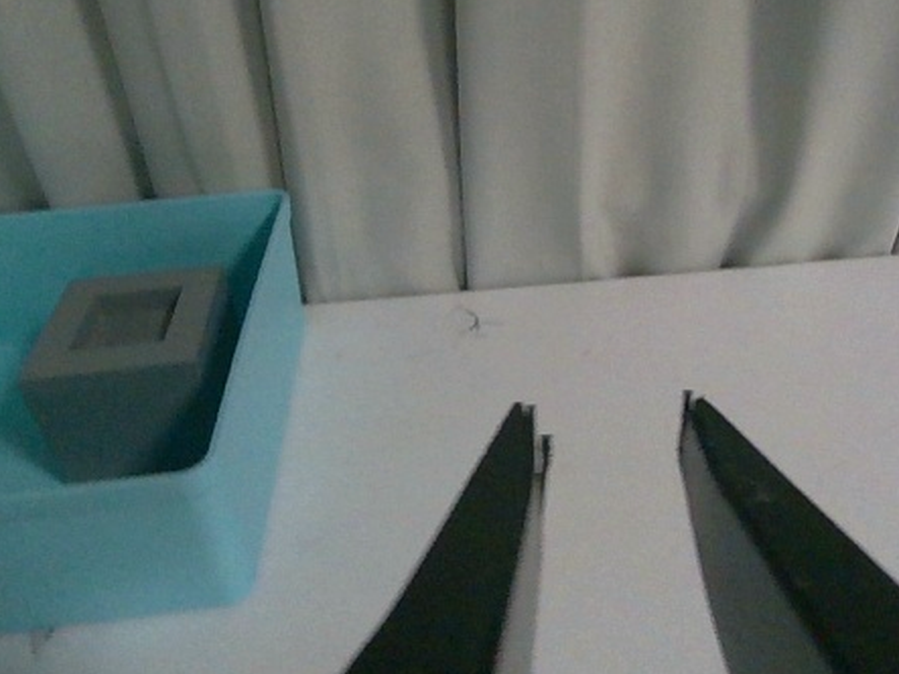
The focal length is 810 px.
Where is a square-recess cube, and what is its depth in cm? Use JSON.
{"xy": [114, 380], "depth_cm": 41.1}
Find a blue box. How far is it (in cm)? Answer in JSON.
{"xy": [128, 553], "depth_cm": 35.3}
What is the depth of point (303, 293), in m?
0.58
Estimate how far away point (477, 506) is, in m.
0.08
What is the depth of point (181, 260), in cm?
53.5
